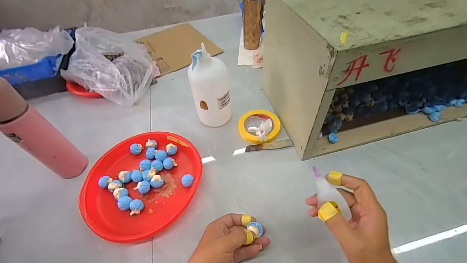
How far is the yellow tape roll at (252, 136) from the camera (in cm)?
58.1
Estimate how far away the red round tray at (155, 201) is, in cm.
49.3
